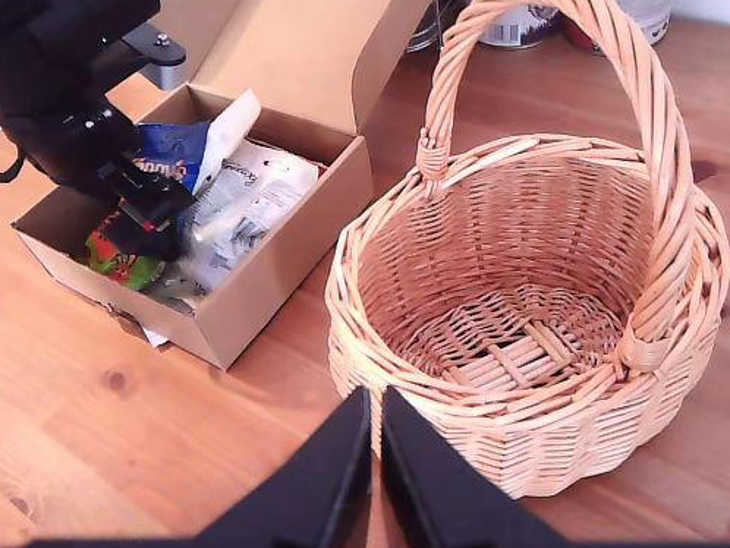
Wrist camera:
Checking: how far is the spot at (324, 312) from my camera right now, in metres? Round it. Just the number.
0.50
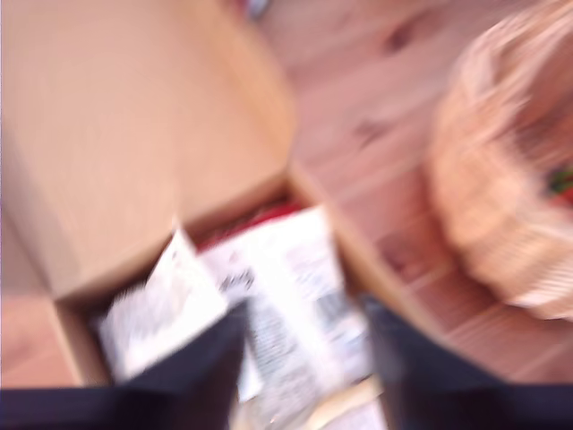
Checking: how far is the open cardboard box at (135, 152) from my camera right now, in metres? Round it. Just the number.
0.31
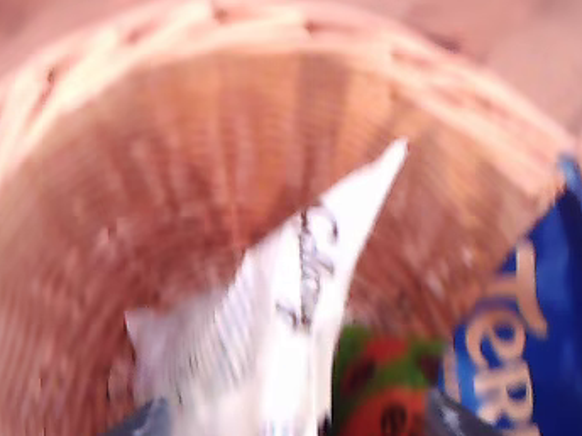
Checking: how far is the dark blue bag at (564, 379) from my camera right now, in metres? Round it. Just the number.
0.16
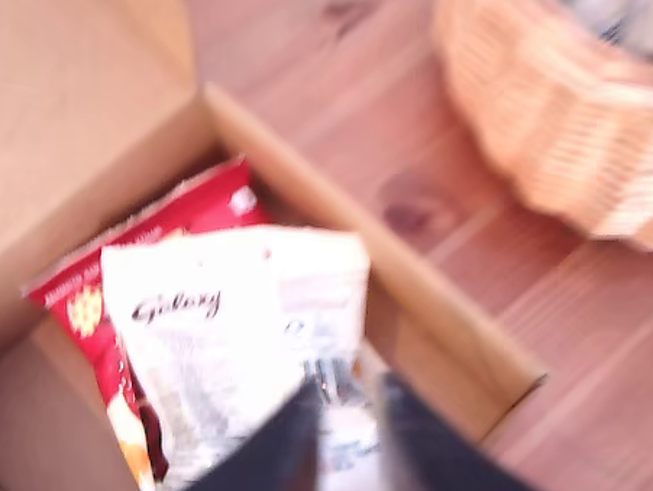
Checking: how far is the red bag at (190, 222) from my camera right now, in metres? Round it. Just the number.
0.32
